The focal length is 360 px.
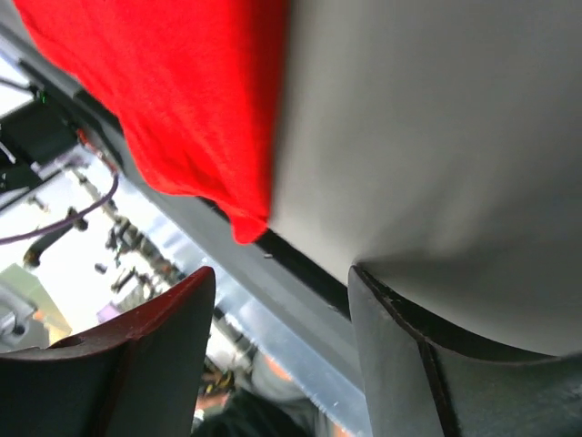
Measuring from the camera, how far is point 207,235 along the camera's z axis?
31.8 centimetres

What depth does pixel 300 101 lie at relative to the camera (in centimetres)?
9.9

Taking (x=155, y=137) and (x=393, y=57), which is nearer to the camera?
(x=393, y=57)

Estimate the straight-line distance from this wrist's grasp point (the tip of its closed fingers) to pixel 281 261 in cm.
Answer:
7.7

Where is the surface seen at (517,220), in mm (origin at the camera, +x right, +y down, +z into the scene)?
(48, 0, 74)

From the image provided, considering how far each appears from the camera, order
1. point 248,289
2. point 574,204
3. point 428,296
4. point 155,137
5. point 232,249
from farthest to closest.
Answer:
point 248,289 > point 232,249 > point 155,137 > point 428,296 > point 574,204

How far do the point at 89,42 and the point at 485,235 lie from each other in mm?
202

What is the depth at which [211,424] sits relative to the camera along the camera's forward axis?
0.947 metres

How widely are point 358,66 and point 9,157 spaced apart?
1.353 feet

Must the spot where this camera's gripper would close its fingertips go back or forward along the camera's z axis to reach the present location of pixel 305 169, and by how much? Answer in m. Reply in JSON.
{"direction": "back", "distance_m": 0.025}

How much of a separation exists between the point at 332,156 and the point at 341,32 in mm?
39

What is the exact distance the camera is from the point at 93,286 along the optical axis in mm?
3142

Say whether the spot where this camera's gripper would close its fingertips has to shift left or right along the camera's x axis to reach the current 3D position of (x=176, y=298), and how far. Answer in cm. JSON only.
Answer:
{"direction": "left", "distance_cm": 2.9}

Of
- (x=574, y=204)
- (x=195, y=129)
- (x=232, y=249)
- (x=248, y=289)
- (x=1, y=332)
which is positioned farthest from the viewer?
(x=1, y=332)

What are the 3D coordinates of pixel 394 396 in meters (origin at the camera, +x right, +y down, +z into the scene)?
(0.025, 0.043, 0.087)

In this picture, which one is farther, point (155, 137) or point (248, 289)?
point (248, 289)

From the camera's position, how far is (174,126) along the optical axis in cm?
16.7

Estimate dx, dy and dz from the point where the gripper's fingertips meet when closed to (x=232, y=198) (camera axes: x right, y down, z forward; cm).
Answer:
(-2.4, -3.1, 2.2)

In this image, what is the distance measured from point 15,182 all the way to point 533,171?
0.456m

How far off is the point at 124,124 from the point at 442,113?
18.8cm

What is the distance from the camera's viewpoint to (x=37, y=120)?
1.219 ft

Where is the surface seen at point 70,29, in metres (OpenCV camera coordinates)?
(-0.117, -0.102, 0.187)

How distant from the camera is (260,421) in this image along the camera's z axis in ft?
3.022

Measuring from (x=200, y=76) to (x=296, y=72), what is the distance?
0.133 feet

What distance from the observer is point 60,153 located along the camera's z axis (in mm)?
398

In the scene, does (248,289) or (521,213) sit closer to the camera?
(521,213)

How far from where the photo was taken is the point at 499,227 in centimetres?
7.9
